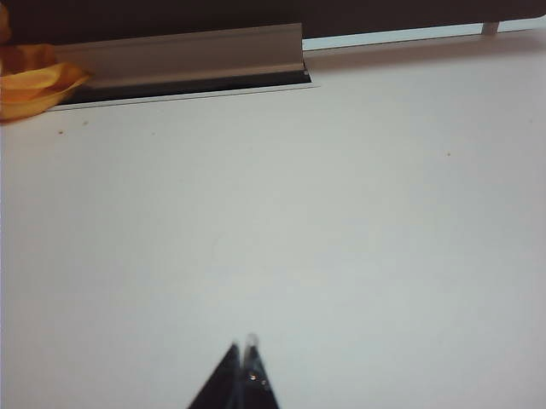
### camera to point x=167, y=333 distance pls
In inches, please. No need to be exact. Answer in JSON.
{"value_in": 9}

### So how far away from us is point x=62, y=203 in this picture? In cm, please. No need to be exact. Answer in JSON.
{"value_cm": 35}

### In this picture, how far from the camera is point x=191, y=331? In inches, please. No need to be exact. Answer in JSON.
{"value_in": 9}

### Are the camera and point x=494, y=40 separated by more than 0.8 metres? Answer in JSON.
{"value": false}

